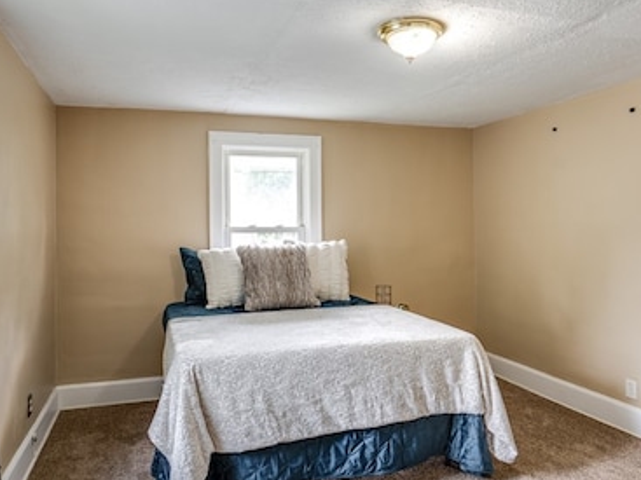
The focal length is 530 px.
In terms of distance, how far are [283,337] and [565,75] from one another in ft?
7.09

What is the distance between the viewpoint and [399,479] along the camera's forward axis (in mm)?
2572

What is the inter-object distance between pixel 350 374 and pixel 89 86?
2343 mm

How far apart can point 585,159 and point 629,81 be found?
566 millimetres

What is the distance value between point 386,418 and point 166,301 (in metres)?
2.17

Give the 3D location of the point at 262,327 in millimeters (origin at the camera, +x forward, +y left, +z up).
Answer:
(2920, 302, -472)

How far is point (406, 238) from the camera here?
448 centimetres

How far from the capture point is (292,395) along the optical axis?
2.34 metres

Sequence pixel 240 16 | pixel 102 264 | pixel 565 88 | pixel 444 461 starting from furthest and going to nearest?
pixel 102 264, pixel 565 88, pixel 444 461, pixel 240 16

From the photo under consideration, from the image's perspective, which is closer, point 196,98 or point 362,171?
point 196,98

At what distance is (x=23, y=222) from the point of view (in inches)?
111

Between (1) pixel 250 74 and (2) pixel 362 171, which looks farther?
(2) pixel 362 171

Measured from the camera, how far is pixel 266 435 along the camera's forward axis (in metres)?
2.29

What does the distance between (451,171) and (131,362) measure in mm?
2966

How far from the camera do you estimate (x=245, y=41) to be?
2.49 m

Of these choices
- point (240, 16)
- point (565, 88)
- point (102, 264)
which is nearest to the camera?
point (240, 16)

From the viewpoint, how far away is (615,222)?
316cm

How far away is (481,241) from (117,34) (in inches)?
128

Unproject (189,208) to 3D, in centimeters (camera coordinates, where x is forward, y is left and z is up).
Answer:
(405, 96, 23)

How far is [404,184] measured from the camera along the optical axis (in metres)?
4.47

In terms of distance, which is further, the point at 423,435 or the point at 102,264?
the point at 102,264

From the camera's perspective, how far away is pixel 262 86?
3.28 meters

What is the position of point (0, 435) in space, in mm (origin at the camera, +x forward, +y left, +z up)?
(2348, 1324, -817)
